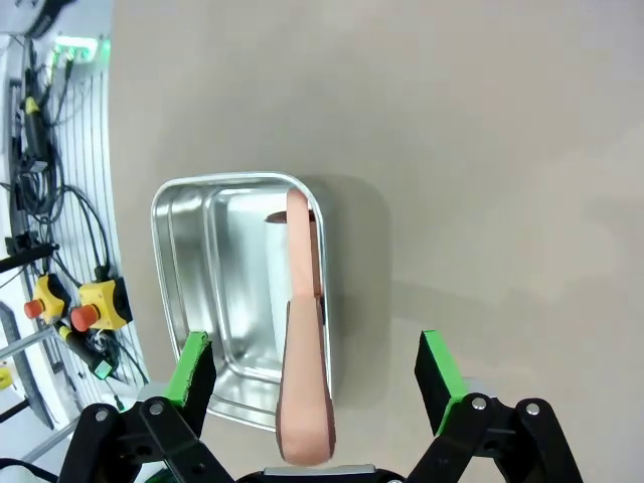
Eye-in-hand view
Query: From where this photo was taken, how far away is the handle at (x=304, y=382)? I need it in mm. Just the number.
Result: 128
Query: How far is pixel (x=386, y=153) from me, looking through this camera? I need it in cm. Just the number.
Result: 23.2
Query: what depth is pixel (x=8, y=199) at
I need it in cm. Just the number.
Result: 60.1
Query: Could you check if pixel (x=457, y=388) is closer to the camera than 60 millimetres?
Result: No.
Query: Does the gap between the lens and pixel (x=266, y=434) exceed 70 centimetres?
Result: No.
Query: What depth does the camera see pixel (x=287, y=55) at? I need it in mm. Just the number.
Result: 238
